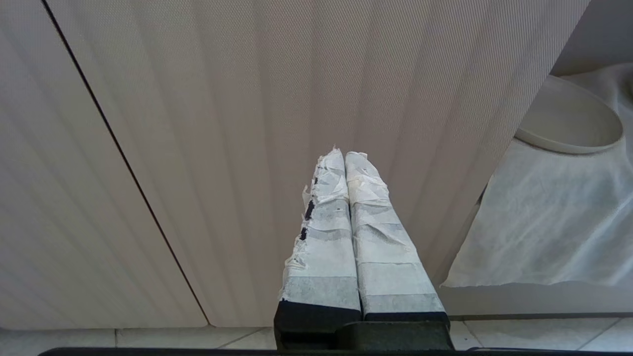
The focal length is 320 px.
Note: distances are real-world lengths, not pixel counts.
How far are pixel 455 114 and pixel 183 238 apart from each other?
1.227 feet

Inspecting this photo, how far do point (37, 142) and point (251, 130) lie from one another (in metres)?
0.218

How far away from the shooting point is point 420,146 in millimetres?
346

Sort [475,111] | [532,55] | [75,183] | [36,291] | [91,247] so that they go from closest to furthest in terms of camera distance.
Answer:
[532,55]
[475,111]
[75,183]
[91,247]
[36,291]

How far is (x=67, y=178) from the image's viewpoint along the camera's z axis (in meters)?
0.362

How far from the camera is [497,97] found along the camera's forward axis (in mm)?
308

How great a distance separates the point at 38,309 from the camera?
0.602 m

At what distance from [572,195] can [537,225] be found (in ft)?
0.206

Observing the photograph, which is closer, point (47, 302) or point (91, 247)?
point (91, 247)

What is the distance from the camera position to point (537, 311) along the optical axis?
0.710 m

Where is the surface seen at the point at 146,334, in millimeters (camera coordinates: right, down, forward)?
(-376, 346, 708)

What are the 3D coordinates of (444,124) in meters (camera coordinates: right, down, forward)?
(0.129, -0.054, 0.327)

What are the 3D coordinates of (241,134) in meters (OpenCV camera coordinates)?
(-0.075, -0.044, 0.326)

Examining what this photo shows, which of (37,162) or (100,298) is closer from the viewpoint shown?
(37,162)

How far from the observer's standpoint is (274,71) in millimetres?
281

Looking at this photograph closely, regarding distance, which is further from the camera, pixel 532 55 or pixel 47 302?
pixel 47 302

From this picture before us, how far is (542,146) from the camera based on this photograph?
0.422 m

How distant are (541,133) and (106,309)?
798 millimetres

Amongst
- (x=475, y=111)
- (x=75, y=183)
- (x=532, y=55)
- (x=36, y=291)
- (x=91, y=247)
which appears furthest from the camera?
(x=36, y=291)

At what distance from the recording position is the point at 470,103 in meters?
0.312

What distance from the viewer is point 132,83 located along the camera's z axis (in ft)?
0.935

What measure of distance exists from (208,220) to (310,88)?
22.6 centimetres

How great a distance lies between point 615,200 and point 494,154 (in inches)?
9.12
